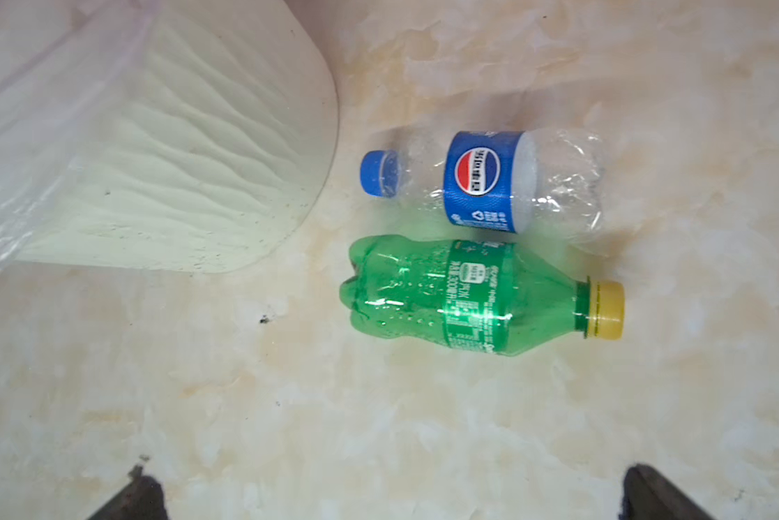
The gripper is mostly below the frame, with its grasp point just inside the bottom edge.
jaw tips to the green bottle forward along the gripper's pointing direction ... 6.0 inches
end effector tip to the cap near 609,292 distance ... 7.7 inches
the green bottle left-right relation to gripper ... Right
